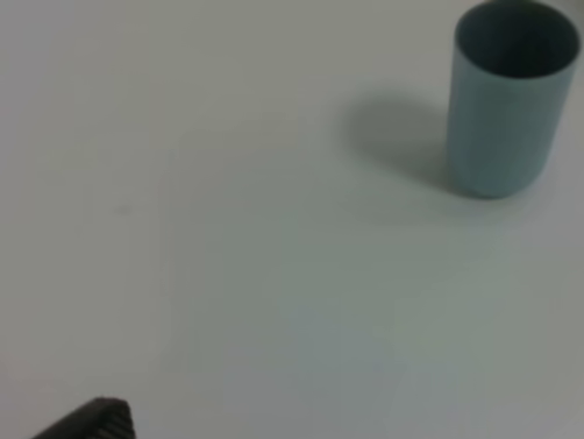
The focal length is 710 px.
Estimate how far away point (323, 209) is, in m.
0.421
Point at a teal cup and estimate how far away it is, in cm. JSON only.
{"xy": [513, 99], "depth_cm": 36.3}
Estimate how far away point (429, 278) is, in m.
0.387
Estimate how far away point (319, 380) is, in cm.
34.6
